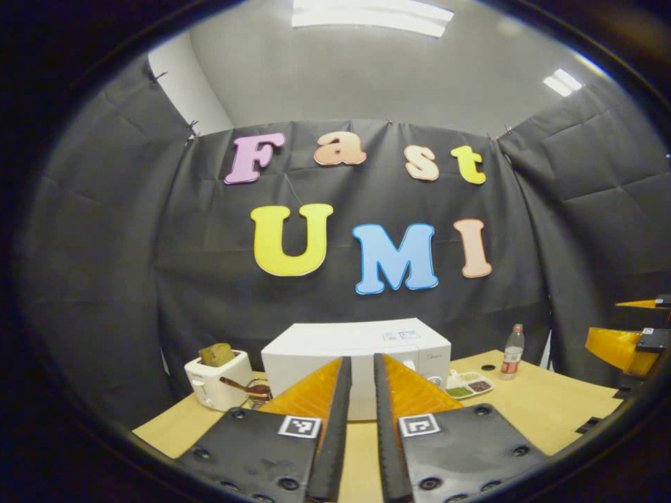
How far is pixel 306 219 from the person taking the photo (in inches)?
37.19

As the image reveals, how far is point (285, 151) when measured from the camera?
1.063 meters

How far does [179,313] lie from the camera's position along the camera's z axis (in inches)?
30.40

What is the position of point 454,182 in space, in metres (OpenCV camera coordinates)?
(0.630, -0.428, 1.025)

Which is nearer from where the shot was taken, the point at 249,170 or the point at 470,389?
the point at 470,389

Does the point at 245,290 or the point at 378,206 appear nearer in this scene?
the point at 245,290

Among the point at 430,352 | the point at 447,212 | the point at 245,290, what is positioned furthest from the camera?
the point at 447,212

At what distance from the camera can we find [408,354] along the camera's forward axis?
1.382 feet

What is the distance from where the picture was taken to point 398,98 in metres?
1.962

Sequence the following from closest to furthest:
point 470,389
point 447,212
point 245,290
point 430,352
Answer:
point 430,352
point 470,389
point 245,290
point 447,212

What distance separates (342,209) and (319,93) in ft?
6.965

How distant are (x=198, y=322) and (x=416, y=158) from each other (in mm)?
1396

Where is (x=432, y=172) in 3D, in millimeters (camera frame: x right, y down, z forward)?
(502, -485, 1037)

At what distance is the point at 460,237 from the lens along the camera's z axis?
938 millimetres

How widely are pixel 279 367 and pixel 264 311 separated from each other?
44.6 centimetres

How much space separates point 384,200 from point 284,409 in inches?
39.49

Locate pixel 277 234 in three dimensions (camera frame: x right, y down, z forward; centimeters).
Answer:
(-24.6, -8.1, 91.2)

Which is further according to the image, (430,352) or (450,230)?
(450,230)

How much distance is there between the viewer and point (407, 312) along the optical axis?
0.863m

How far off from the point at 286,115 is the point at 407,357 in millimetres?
2975

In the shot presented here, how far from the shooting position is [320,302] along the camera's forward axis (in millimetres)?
869

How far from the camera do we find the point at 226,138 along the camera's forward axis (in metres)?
1.063

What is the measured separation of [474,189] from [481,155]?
14.92 inches
